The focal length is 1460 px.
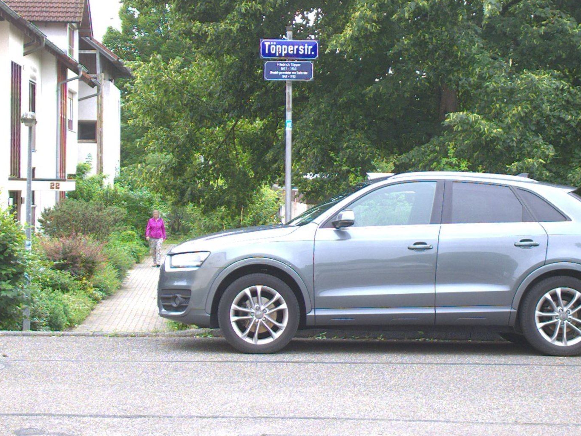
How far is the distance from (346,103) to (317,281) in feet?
20.6

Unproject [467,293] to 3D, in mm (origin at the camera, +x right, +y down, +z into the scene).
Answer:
(1499, 636, 12402)

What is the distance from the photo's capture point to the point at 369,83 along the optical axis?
1821cm

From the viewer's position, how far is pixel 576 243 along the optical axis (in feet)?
41.0

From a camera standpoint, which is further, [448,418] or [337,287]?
[337,287]

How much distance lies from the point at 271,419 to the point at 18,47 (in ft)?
101

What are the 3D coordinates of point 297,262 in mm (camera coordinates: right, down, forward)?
(61, 377, 12358)

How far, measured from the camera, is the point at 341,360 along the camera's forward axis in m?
12.0

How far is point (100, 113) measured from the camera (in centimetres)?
6233

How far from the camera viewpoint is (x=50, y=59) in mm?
48659

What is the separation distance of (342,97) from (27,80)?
22733 millimetres

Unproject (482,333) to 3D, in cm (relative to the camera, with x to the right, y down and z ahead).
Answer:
(164, 98, 1253)

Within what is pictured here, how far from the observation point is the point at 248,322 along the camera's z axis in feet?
40.6

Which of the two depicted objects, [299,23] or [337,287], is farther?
[299,23]

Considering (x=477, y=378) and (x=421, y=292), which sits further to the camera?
(x=421, y=292)

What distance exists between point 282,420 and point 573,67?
29.3ft

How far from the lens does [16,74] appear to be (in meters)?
38.5

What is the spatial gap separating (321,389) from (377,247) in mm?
2301

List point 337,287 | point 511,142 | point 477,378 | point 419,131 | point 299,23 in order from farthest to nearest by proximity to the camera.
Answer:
1. point 419,131
2. point 299,23
3. point 511,142
4. point 337,287
5. point 477,378

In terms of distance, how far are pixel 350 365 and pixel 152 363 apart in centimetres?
159

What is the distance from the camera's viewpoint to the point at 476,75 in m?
15.7

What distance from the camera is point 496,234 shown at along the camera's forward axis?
40.9 feet

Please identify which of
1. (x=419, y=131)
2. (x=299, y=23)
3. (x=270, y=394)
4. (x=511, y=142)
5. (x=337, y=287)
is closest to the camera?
(x=270, y=394)
